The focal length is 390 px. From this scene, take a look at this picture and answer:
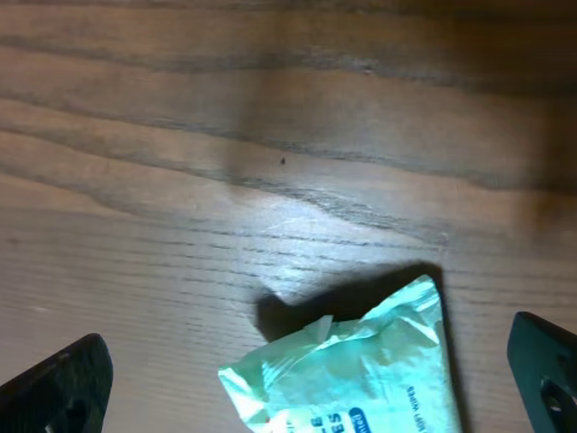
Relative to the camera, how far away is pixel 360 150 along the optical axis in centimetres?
11.5

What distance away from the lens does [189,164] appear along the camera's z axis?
130 mm

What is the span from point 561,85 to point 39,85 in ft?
0.52

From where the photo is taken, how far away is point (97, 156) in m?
0.14

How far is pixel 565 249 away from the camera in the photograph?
112mm

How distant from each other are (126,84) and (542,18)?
11.7cm

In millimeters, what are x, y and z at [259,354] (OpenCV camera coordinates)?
(-10, 47, 135)

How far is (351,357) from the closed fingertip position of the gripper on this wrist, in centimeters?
3.5

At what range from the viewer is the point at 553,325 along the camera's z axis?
0.08 meters

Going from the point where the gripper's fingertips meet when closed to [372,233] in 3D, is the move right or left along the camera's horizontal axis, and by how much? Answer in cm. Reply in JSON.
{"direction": "right", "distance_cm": 2.5}

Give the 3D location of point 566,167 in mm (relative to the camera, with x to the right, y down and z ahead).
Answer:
(76, -13, 103)

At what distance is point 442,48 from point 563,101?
0.110ft

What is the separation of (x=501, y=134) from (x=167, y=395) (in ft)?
0.58

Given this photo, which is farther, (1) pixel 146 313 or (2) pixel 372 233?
(1) pixel 146 313

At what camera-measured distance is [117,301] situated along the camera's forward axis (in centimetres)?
16.6

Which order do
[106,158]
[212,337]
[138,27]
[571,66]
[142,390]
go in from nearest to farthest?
[571,66] → [138,27] → [106,158] → [212,337] → [142,390]

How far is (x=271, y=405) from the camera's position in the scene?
0.416 feet

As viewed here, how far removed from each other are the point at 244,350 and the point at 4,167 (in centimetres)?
11.7

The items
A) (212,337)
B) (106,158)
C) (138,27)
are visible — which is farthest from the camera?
(212,337)

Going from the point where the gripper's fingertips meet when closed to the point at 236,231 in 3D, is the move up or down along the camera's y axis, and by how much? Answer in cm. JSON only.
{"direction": "up", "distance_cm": 2.9}

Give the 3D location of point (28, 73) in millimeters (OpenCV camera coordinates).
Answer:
(-87, -47, 130)

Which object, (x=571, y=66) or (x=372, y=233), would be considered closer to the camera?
(x=571, y=66)

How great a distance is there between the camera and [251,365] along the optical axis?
133mm

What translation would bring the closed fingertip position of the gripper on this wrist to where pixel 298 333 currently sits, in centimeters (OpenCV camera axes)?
(0.1, 0.6, 4.1)

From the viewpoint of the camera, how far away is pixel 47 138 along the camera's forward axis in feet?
0.46

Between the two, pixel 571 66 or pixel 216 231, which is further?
pixel 216 231

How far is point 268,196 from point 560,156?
0.08 m
